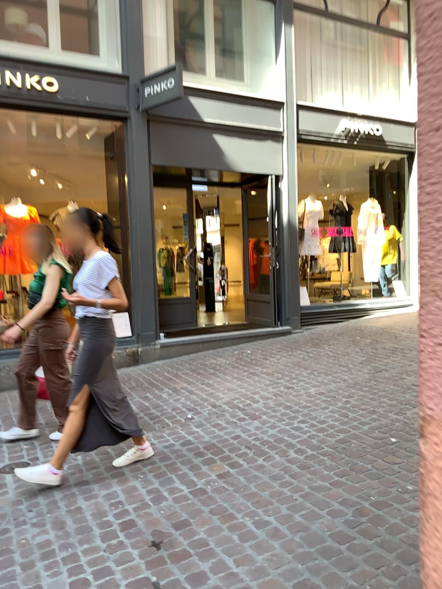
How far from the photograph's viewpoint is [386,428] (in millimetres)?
3316

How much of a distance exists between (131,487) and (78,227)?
5.18 ft

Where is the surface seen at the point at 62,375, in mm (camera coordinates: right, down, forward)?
(-1219, 628, 3742)

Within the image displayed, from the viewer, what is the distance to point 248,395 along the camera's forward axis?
175 inches

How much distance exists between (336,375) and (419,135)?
4414mm

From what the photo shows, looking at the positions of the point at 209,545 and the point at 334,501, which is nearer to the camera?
the point at 209,545

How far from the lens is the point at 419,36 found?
61cm

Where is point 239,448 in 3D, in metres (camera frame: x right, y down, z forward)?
(0.12, 1.04, 3.26)

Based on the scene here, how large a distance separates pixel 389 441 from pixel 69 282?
243cm

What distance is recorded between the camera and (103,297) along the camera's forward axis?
9.76 ft

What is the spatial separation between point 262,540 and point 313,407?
1.83 m

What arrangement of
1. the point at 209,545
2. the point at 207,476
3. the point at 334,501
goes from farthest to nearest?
the point at 207,476 → the point at 334,501 → the point at 209,545

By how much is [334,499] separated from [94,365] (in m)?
1.56

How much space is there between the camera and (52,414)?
3.93 m

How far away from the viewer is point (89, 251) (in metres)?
3.03

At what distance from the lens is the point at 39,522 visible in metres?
2.57

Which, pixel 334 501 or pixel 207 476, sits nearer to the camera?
pixel 334 501

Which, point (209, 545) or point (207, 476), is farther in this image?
point (207, 476)

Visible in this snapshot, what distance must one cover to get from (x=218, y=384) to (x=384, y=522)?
2801 millimetres

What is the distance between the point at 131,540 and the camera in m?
2.30

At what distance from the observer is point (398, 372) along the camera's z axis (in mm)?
4648

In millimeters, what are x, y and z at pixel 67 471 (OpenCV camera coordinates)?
(-989, 1142, 3127)

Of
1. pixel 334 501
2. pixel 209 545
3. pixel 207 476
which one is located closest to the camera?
pixel 209 545
